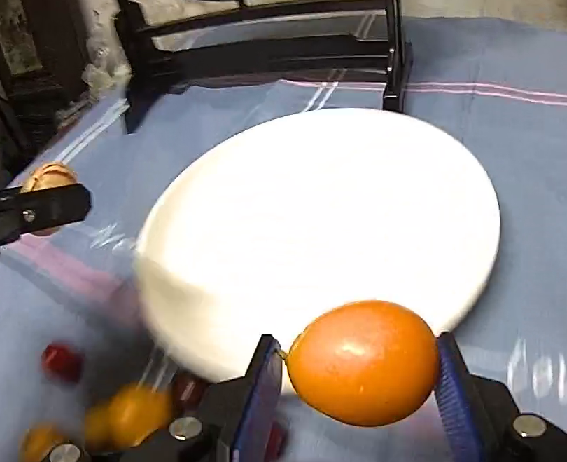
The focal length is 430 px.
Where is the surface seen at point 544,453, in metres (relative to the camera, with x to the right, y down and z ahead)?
(0.043, 0.039, 0.056)

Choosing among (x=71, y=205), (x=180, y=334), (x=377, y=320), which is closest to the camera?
(x=377, y=320)

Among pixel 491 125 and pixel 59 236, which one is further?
pixel 59 236

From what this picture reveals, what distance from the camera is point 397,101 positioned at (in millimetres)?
396

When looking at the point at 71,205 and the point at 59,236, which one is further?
the point at 59,236

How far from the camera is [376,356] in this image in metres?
0.096

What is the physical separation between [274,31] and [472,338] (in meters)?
0.525

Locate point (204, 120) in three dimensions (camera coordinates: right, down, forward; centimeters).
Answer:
(-9.3, -12.5, 47.7)

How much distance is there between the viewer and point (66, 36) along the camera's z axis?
1.339 metres

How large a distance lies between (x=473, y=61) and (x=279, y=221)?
30.1cm

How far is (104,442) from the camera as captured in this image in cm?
22.7

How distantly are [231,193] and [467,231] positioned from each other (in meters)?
0.196

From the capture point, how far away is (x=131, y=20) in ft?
1.632

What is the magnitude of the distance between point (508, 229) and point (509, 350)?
0.309ft

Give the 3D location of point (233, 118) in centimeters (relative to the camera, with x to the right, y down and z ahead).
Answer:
(-5.8, -12.3, 46.6)

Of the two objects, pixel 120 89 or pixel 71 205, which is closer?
pixel 71 205

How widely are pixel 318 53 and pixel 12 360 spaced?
43.8cm

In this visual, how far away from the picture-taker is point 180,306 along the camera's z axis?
0.289 metres

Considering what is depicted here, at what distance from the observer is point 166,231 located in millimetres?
336

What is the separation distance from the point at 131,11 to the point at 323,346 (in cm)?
54.8

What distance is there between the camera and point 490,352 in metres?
0.218

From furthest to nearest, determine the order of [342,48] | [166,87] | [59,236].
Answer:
1. [166,87]
2. [342,48]
3. [59,236]

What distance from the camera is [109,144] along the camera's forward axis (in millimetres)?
517
